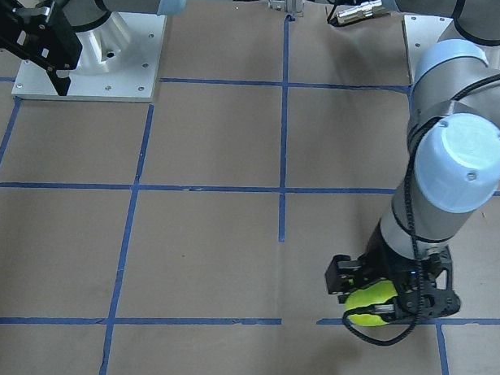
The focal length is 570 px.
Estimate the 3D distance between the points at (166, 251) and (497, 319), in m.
0.529
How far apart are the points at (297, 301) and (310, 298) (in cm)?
2.1
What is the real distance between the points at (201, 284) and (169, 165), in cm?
24.1
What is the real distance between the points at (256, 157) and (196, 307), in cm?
29.3
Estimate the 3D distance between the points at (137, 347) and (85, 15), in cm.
57.9
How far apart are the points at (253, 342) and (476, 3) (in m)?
0.669
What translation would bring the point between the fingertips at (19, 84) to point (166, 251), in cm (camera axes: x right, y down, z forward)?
5.9, 18.0, 32.4
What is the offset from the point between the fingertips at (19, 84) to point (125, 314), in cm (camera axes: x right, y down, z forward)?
1.4, 27.2, 26.7
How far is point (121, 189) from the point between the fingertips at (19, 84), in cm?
38.3
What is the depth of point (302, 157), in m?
1.003
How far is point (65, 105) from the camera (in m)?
1.041
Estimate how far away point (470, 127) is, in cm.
49.0
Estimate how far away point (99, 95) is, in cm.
104.5
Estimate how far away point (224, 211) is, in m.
0.944
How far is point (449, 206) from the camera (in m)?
0.500
